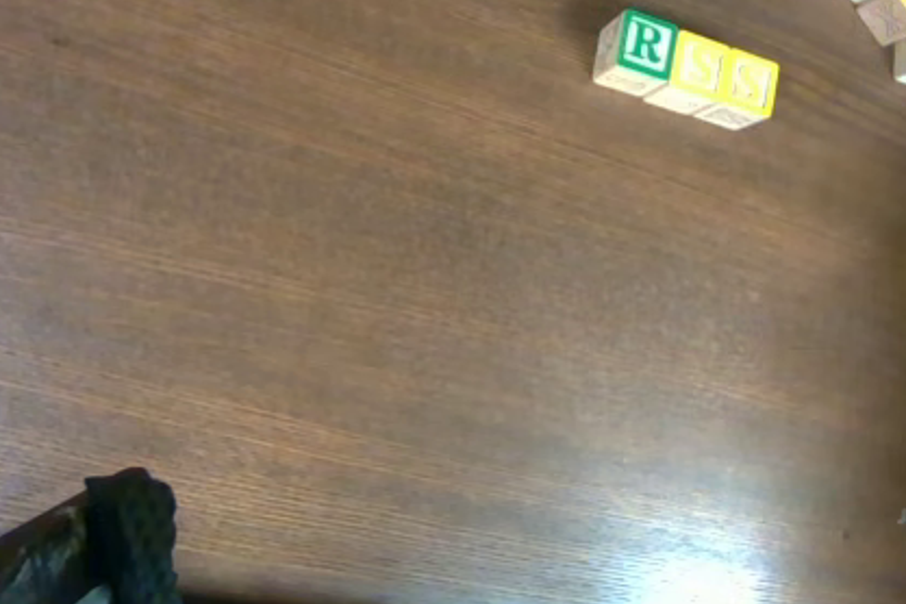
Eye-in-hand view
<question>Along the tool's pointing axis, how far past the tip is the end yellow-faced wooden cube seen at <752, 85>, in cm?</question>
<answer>29.7 cm</answer>
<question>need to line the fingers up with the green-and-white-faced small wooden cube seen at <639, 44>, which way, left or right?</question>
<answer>right</answer>
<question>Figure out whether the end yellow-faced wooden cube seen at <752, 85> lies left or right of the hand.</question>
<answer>right</answer>
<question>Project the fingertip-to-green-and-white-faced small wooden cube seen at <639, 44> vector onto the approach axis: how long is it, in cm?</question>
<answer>28.7 cm</answer>
